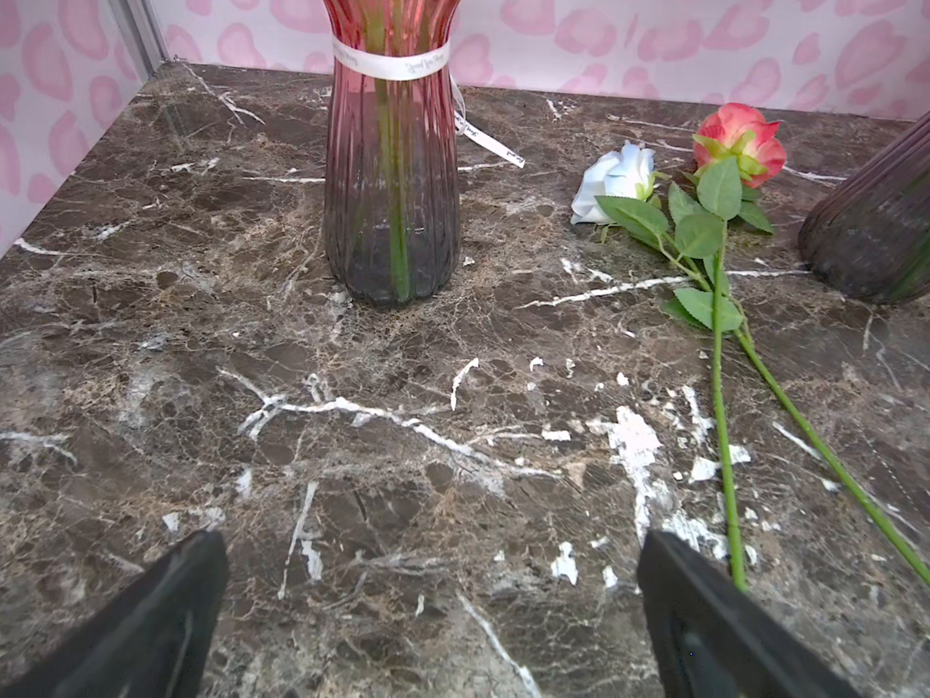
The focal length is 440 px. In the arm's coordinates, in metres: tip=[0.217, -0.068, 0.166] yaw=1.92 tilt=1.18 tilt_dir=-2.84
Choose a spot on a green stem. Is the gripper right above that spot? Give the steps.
Green stem: pixel (878, 516)
Going straight down, the gripper lands at: (394, 636)
Offset right in the picture ≈ 0.278 m
Offset up in the picture ≈ 0.052 m
Picture right, in the arm's axes = (cos(yaw), sin(yaw)) = (cos(1.92), sin(1.92)) = (-0.342, 0.940)
Picture up, in the arm's axes = (-sin(yaw), cos(yaw)) = (-0.940, -0.342)
Move = offset right × picture right + offset up × picture up = 0.278 × (-0.342, 0.940) + 0.052 × (-0.940, -0.342) = (-0.144, 0.244) m
New position = tip + move = (0.217, -0.068) + (-0.144, 0.244) = (0.073, 0.176) m
Length of the move = √((-0.144)² + 0.244²) = 0.283 m
Lined up (within 0.02 m)? 0.283 ≥ 0.02, so no
